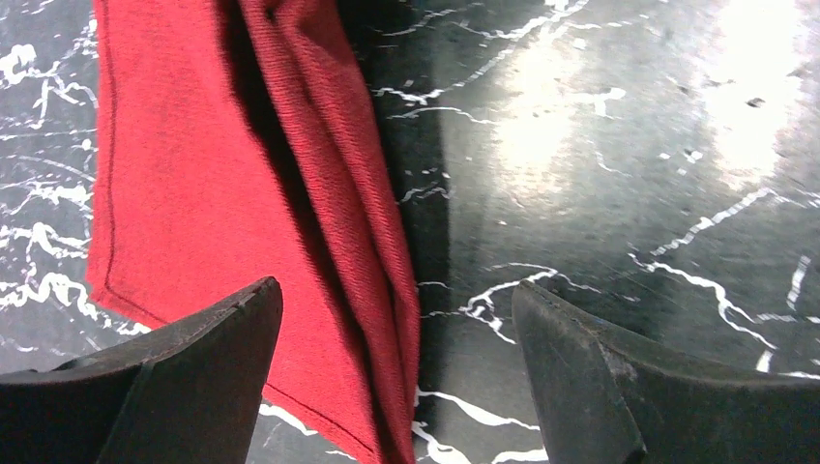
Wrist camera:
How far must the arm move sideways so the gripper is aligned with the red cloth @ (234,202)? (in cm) Maybe 8.8 cm left.
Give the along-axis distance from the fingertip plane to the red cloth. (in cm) Looks like 7.5 cm.
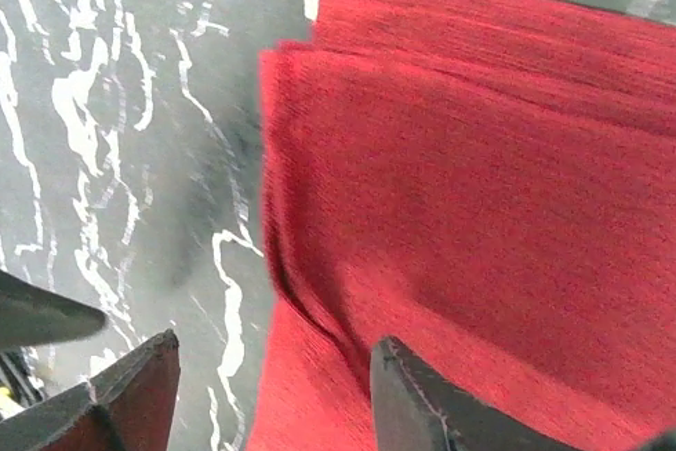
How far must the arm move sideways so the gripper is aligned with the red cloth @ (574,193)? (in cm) Maybe 6.8 cm right.
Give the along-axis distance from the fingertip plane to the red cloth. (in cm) Looks like 1.4 cm.
